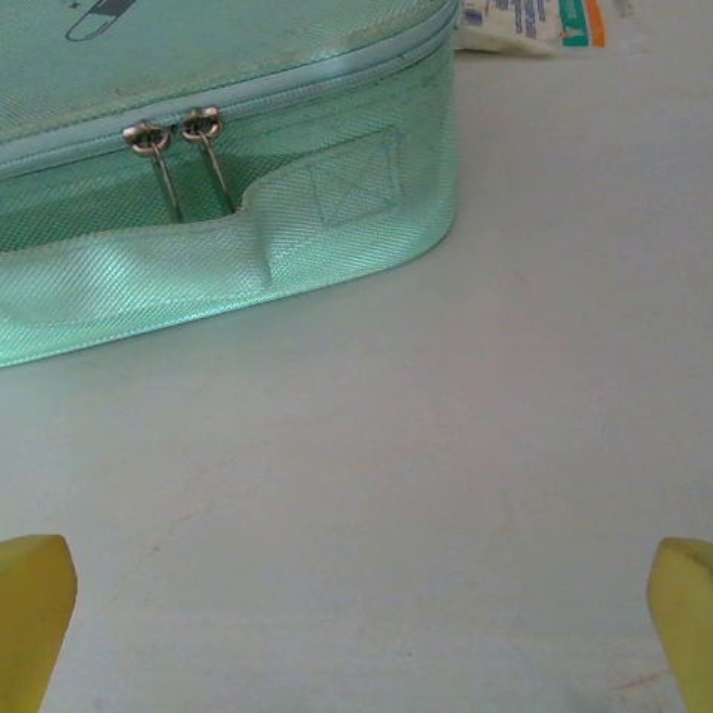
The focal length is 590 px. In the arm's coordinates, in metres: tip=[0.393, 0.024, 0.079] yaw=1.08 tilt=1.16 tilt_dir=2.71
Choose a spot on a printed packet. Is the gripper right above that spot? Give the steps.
Printed packet: pixel (535, 23)
Where the gripper would land: (400, 660)
Error right in the image ~ 0.092 m
Error up in the image ~ 0.319 m
Image right, in the arm's axes = (cos(yaw), sin(yaw)) = (cos(1.08), sin(1.08)) = (0.471, 0.882)
Image up, in the arm's axes = (-sin(yaw), cos(yaw)) = (-0.882, 0.471)
Move = error right * image right + error up * image up = 0.092 * (0.471, 0.882) + 0.319 * (-0.882, 0.471) = (-0.238, 0.231) m
Goal = tip + move = (0.393, 0.024) + (-0.238, 0.231) = (0.155, 0.255) m
Length of the move = sqrt((-0.238)**2 + 0.231**2) = 0.332 m
Lined up (within 0.02 m)? 0.332 >= 0.02, so no
